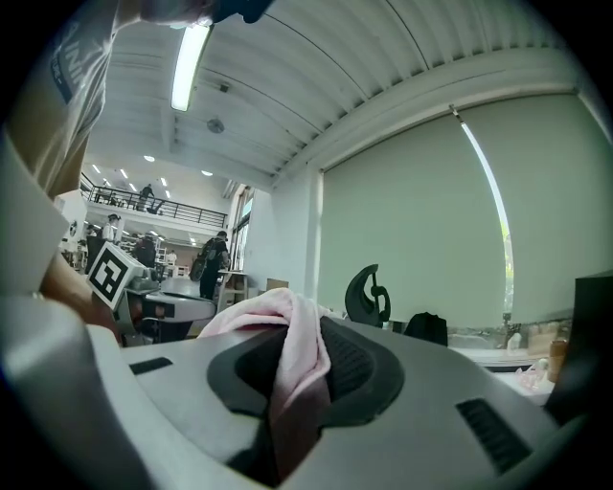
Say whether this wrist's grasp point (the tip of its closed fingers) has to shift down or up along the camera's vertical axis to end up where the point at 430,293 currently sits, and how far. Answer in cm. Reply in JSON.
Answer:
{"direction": "down", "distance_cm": 31.0}

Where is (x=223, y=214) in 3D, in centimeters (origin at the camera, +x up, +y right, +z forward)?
(163.5, -457.2, 706.1)

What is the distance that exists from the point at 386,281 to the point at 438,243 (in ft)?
1.724

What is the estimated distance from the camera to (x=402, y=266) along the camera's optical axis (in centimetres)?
106.8

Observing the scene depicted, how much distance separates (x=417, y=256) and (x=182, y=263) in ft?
27.406

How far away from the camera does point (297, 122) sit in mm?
1555

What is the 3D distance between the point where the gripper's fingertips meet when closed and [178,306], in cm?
17.5

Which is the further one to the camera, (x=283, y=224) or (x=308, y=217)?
(x=283, y=224)

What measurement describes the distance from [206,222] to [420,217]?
27.469 ft

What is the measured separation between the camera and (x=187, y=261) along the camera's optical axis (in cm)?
577.5

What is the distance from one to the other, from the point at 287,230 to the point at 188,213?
7151 mm

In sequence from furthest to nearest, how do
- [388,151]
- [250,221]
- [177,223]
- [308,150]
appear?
[177,223], [250,221], [308,150], [388,151]

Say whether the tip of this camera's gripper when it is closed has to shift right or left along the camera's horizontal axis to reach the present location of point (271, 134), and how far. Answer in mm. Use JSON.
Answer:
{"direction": "left", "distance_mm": 525}

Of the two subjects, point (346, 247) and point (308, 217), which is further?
point (308, 217)

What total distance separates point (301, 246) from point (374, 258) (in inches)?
34.50

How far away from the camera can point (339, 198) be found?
1.718 meters

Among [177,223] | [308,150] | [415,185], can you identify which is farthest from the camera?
[177,223]

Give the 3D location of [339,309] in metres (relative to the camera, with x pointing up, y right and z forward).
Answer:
(-0.695, 0.334, 1.461)

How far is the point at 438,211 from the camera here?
2.936ft

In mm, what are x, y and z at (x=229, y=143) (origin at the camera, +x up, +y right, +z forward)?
(1640, -1268, 1864)

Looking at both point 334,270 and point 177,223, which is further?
point 177,223

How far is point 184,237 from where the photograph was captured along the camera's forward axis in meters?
5.909

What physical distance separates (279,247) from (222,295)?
129.7 centimetres

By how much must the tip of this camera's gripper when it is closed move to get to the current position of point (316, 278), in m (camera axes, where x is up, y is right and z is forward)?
(-0.358, 0.105, 1.615)

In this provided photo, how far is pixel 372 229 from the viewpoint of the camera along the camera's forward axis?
1.338m

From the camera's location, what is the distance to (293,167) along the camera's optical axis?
7.243 ft

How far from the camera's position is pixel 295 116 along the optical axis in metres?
1.454
